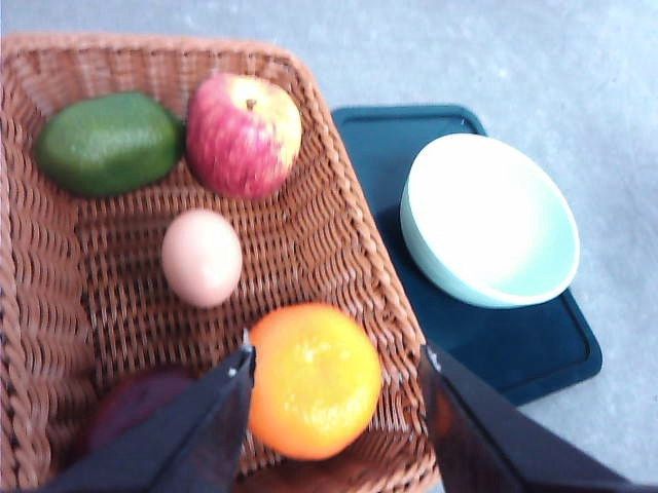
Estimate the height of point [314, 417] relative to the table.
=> 2.6 inches
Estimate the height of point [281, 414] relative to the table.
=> 2.4 inches
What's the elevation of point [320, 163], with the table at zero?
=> 2.0 inches
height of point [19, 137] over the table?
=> 1.9 inches
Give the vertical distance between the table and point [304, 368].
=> 2.7 inches
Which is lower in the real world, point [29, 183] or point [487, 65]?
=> Point [487, 65]
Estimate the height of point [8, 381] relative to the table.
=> 2.6 inches
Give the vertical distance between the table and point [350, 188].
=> 2.4 inches
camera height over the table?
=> 11.4 inches
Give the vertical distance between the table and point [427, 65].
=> 0.0 inches
